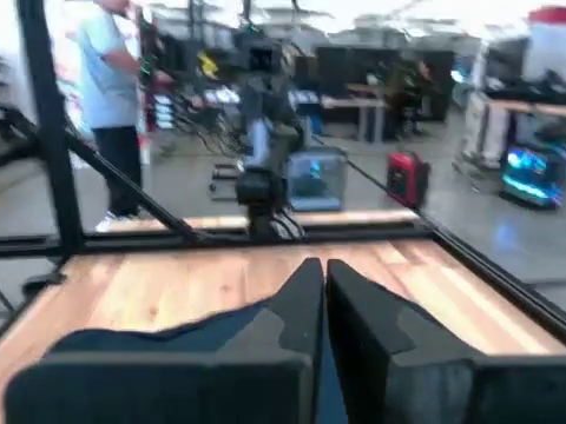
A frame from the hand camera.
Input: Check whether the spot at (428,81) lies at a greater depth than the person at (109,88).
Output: Yes
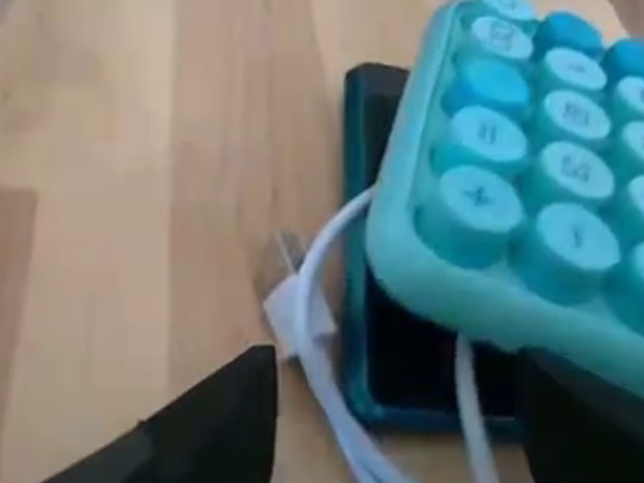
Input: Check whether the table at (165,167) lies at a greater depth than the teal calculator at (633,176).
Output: Yes
